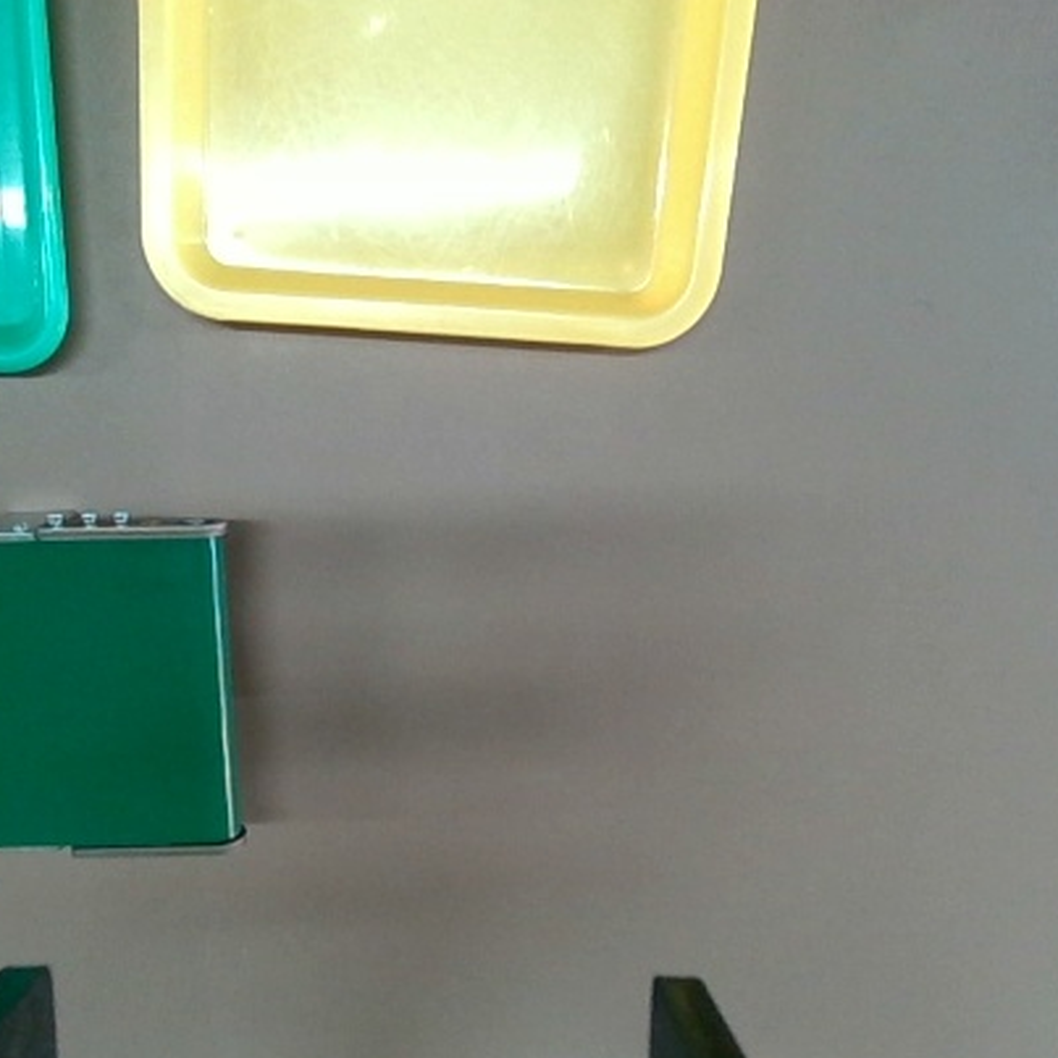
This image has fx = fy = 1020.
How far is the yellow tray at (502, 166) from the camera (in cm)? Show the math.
Physical span ≈ 26.5 cm
Opposite edges: (143, 170), (731, 170)
Apparent span = 731 - 143 = 588 px
Depth = focal length * physical span / apparent span = 1020 * 26.5 / 588 = 46.0 cm
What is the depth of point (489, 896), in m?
0.584
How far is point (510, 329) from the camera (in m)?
0.477
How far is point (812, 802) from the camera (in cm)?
57.6
